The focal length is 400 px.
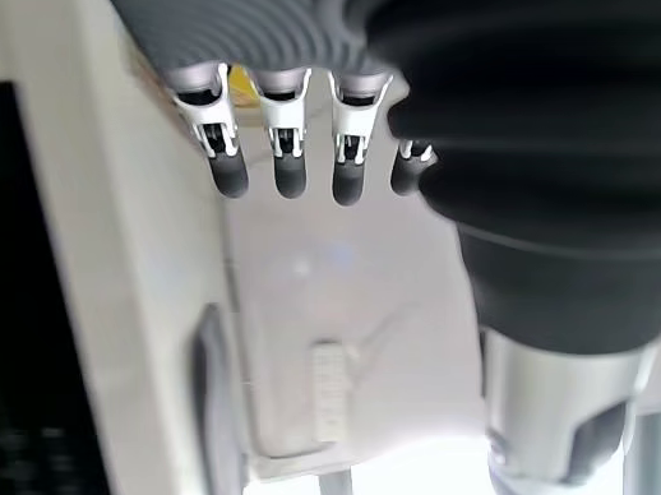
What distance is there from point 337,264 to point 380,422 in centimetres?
39.0

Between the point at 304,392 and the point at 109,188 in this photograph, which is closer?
the point at 109,188

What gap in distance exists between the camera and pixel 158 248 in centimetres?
31.9

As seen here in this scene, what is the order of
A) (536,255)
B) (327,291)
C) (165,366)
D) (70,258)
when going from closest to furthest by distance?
(536,255) → (70,258) → (165,366) → (327,291)

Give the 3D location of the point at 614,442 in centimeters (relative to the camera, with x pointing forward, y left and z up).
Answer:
(6.5, -5.0, -3.4)

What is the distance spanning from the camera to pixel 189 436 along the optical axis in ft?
1.093

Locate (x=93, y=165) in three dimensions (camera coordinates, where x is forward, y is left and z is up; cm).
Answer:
(23.9, 13.6, 4.7)

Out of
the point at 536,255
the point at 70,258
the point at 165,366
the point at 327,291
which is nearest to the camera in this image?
the point at 536,255

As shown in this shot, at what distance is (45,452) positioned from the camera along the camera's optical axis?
28.0 cm

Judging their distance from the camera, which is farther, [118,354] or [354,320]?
[354,320]

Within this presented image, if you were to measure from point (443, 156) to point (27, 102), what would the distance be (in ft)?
0.834

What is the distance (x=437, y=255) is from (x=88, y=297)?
29.25 inches

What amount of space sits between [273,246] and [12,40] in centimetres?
60.7

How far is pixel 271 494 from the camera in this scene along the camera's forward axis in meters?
0.872

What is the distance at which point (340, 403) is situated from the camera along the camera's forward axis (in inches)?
33.58

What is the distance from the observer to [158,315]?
0.959ft

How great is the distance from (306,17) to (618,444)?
0.090m

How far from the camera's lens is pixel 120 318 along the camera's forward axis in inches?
9.81

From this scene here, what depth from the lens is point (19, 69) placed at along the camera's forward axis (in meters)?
0.227

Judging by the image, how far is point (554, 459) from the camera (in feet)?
0.222

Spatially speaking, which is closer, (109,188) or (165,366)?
(109,188)

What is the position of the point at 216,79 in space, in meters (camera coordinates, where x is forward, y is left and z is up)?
(0.111, 0.031, 0.045)

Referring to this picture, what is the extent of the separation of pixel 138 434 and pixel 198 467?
0.118 metres
